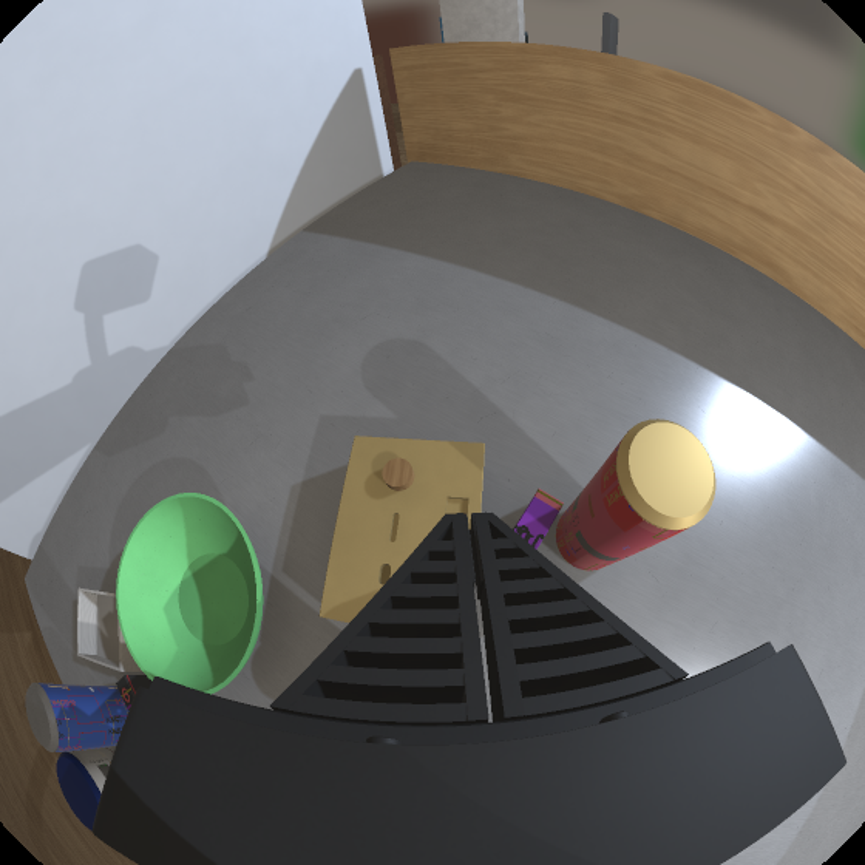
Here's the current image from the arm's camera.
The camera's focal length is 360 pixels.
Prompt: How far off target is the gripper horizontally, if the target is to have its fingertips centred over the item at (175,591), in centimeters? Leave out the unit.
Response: 21.5

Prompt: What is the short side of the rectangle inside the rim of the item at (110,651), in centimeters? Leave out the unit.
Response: 6.9

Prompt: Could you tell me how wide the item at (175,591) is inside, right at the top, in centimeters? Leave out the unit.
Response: 15.3

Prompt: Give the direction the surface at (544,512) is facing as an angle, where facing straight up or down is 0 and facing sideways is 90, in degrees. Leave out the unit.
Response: 0

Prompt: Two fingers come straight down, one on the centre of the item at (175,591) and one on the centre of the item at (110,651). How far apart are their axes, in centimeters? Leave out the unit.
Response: 15.3

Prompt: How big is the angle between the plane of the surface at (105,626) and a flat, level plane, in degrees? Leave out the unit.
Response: 0

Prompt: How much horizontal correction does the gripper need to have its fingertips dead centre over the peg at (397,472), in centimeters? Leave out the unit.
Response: 8.1

